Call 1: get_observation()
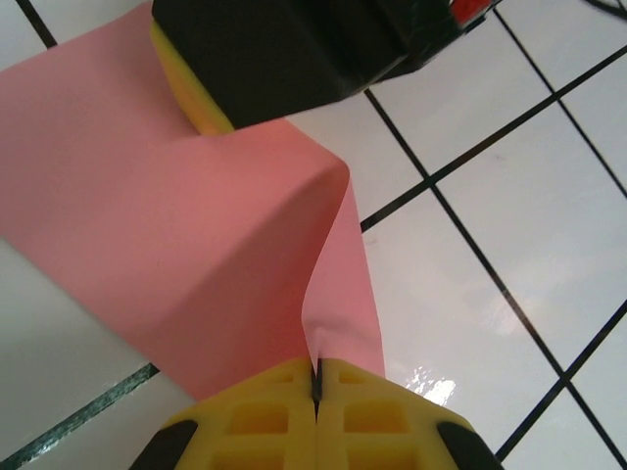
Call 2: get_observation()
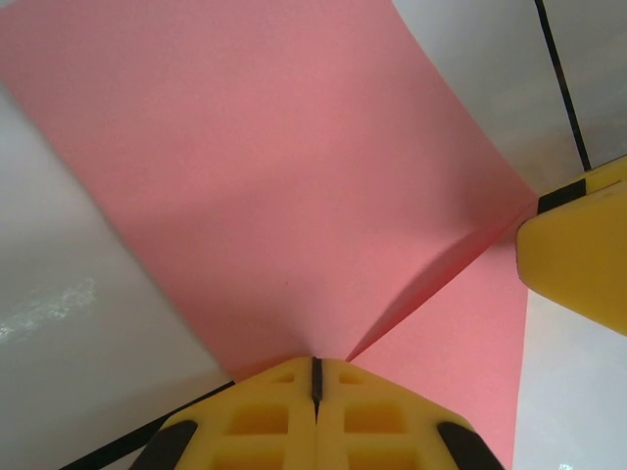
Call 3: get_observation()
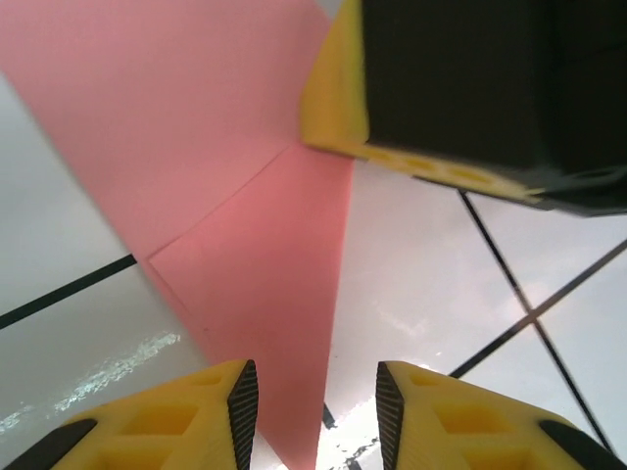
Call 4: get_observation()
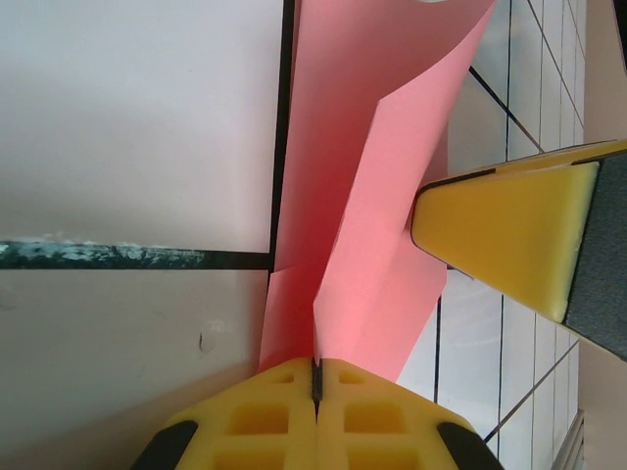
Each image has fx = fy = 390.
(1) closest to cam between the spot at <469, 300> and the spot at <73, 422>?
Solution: spot at <73, 422>
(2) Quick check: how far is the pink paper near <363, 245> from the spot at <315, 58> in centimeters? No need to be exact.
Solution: 5
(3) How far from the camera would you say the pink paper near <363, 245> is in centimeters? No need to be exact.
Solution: 10
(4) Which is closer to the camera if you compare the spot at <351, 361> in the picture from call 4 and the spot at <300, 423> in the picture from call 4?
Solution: spot at <300, 423> in the picture from call 4
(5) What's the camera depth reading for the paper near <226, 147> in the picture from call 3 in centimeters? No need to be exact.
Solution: 15
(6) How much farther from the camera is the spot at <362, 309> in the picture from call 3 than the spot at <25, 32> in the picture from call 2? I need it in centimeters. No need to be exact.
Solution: 8
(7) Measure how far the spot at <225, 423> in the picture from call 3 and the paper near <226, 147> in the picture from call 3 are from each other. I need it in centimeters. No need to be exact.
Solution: 11
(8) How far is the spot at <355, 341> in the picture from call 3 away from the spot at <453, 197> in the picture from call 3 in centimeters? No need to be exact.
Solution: 8
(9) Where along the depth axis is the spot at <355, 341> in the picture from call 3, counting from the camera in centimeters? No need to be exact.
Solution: 15
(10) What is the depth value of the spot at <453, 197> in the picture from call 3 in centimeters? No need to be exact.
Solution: 17
